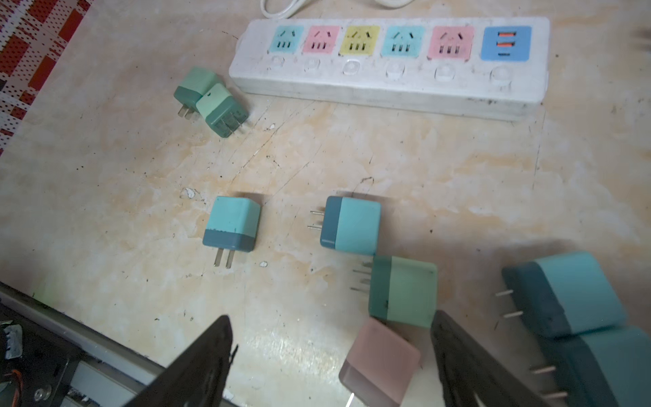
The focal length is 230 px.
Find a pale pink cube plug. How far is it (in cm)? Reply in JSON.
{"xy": [380, 359], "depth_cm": 15.6}
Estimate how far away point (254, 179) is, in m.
0.25
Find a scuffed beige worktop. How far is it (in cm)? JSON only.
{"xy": [105, 176], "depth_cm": 30.7}
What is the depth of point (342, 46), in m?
0.23
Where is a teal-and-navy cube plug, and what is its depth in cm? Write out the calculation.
Location: (352, 226)
Edges: (323, 220), (379, 229)
Apparent size = √((379 - 323)² + (229 - 220)²) = 57 px
Physical size ≈ 4.5 cm
Distance from the camera = focal length · physical size / apparent size = 230 · 4.5 / 57 = 18.2 cm
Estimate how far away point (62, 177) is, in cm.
32.8
